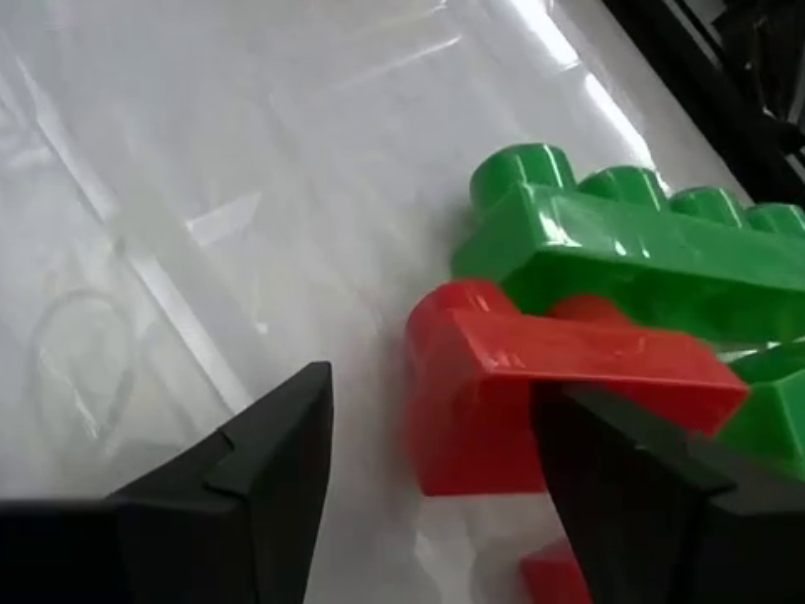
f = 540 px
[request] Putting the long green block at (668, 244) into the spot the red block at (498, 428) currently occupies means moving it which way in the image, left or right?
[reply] left
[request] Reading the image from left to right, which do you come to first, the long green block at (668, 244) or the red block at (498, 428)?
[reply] the red block
